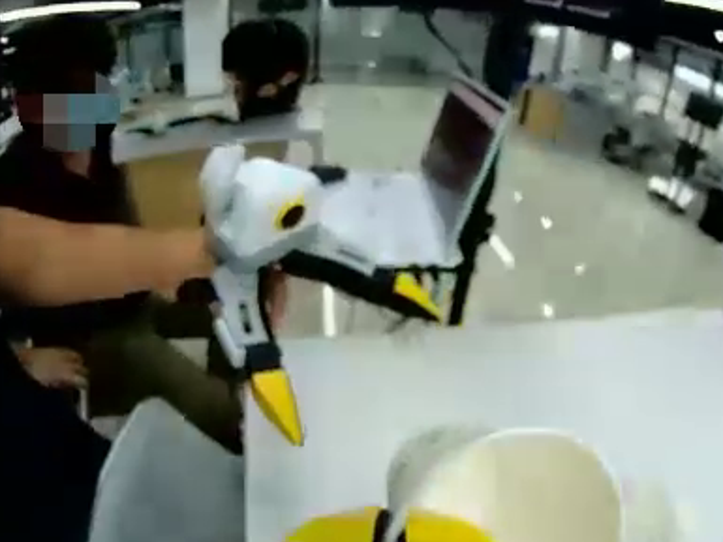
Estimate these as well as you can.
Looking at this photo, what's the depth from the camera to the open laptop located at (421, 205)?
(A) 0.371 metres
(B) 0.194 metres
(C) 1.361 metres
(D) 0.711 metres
D
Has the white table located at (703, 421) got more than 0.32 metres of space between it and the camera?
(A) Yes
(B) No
A
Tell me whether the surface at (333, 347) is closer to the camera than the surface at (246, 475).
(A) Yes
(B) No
B
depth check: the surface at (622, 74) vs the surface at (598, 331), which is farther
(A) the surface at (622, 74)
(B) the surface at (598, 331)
A
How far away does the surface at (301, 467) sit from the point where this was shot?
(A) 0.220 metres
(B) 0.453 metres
B
